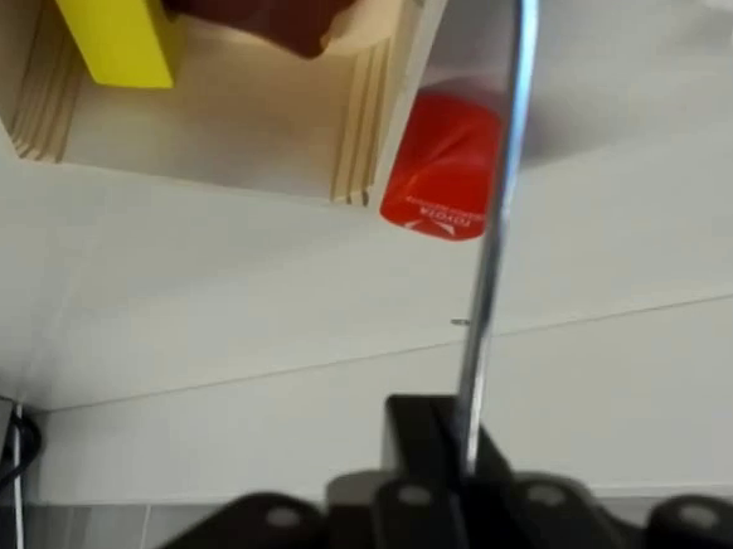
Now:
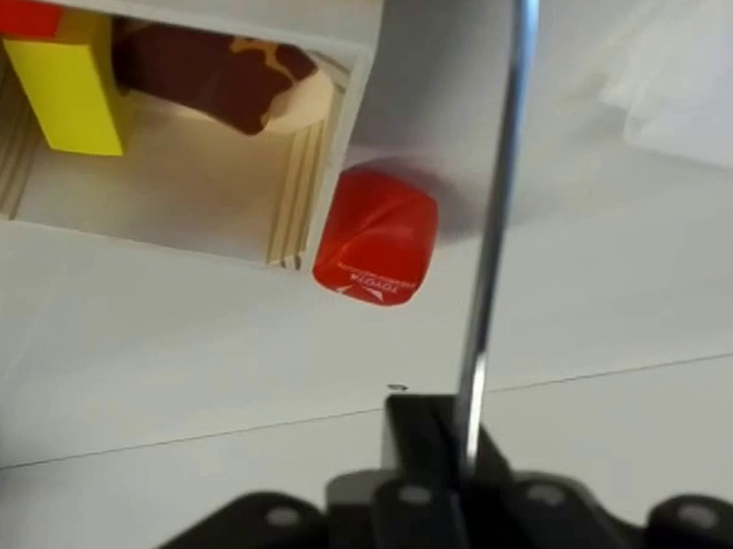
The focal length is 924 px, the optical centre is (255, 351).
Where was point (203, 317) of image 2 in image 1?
[258, 256]
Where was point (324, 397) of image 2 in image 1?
[384, 334]
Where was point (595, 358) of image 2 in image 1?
[677, 287]
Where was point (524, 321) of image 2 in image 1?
[602, 250]
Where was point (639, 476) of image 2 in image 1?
[725, 411]
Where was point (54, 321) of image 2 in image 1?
[104, 264]
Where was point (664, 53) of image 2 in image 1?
out of view
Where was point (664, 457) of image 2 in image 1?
out of view
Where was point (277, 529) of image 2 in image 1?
on the gripper
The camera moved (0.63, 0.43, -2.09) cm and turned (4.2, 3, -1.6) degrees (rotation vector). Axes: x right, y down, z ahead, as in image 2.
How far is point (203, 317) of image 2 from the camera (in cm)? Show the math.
In image 1: (258, 256)
Lens distortion: small
Without the rotation = (258, 256) rotated by (-4.2, -3, 1.6) degrees = (211, 323)
Parallax in x = 211 - 203 = 8 px, too small to triangulate
Depth by eye ≈ 56.7 cm
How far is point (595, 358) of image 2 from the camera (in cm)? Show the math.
In image 1: (677, 287)
Lens distortion: small
Without the rotation = (677, 287) rotated by (-4.2, -3, 1.6) degrees = (620, 366)
Parallax in x = 620 - 595 = 25 px
Pixels from centre = 620 - 255 = 365 px
Depth = (focal length × move right - pixels from centre × move ahead) / parallax = (924 × 0.63 - 365 × (-2.09)) / 25 = (582.12 - (-762.85)) / 25 = 1344.97 / 25 = 53.8 cm
